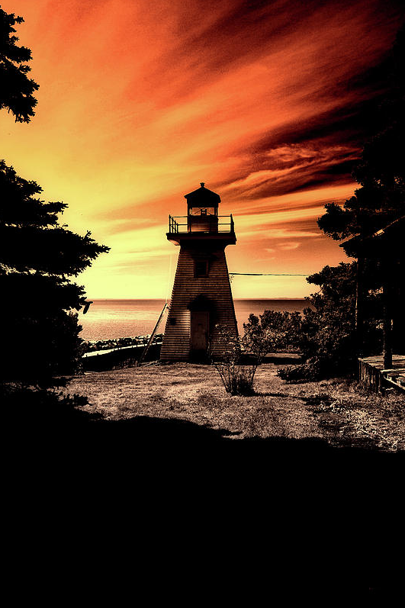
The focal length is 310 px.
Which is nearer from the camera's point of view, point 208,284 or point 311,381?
point 311,381

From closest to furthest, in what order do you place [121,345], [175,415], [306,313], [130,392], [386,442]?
[386,442], [175,415], [130,392], [306,313], [121,345]

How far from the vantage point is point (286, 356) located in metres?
27.8

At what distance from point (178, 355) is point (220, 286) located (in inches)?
248

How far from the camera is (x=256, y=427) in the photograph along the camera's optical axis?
844 centimetres

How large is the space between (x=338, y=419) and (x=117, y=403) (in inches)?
298

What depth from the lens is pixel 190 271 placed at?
24724 millimetres

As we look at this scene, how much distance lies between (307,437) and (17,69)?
1068 centimetres

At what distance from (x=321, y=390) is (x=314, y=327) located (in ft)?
12.9

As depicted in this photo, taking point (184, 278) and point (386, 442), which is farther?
point (184, 278)

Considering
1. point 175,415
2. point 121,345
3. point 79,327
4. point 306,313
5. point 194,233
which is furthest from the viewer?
point 121,345

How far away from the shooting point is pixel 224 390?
45.0 ft

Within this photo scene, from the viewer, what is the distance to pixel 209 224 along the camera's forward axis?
2440cm

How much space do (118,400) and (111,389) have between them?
2.60 meters

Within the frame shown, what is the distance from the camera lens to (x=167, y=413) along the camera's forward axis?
33.0ft

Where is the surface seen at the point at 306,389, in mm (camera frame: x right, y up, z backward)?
(4444, -3636, -13139)

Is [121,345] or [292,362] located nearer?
[292,362]

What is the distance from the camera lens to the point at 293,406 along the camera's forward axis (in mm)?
10562

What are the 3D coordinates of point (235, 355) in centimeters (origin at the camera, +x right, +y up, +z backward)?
(146, -232, -1389)

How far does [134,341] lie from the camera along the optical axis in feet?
138

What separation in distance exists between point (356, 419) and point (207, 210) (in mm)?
19597

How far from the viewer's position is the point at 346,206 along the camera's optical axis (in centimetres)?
1609

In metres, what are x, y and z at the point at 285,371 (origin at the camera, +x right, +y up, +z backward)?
(4.35, -3.56, -16.23)
